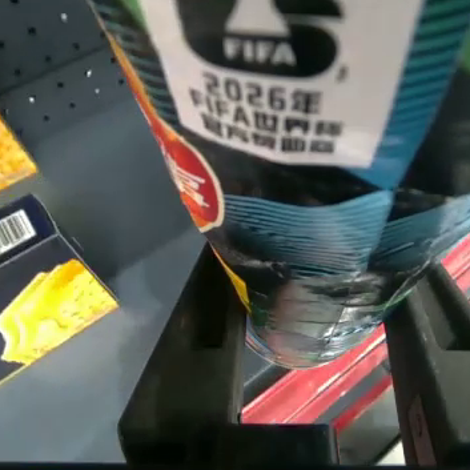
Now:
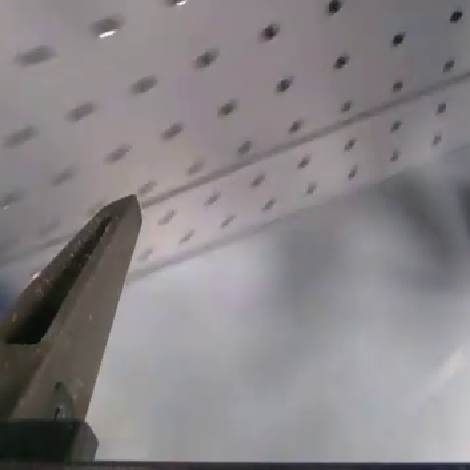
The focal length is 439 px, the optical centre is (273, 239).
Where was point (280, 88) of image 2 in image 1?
out of view
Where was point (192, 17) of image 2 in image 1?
out of view
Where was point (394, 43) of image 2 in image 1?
out of view
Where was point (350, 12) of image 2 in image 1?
out of view
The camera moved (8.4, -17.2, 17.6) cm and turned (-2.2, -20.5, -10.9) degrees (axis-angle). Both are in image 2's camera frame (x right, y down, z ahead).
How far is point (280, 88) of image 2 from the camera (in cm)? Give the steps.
In image 1: out of view, so can't triangulate
Depth ~ 16.7 cm
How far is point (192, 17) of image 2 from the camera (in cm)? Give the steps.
In image 1: out of view, so can't triangulate
Depth ~ 13.1 cm
